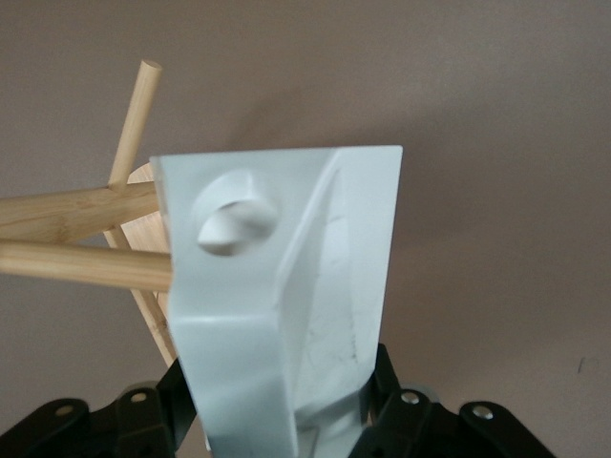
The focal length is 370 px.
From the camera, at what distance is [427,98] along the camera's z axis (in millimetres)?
361

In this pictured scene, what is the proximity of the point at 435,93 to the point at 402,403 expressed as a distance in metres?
0.328

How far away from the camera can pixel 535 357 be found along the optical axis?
42.0 cm

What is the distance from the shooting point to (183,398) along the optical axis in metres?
0.127

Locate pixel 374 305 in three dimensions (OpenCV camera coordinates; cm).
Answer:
(2.7, 2.9, 15.0)

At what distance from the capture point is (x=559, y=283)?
407 mm

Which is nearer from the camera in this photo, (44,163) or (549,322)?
(44,163)

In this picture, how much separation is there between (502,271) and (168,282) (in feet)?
1.298

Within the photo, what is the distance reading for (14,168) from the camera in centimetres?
33.7

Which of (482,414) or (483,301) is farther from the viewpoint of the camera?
(483,301)

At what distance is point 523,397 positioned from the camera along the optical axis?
1.403 ft

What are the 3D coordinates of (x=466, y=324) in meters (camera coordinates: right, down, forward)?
(0.174, 0.101, 0.405)

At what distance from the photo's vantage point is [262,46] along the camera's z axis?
33.9cm

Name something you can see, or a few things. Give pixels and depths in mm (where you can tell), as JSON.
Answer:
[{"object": "cup", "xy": [286, 297], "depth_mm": 106}, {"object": "rack", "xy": [76, 239]}]

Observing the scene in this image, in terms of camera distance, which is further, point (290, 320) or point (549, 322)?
point (549, 322)

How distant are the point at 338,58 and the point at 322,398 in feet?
0.997

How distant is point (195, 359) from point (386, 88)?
0.324m

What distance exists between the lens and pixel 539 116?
37.4 centimetres
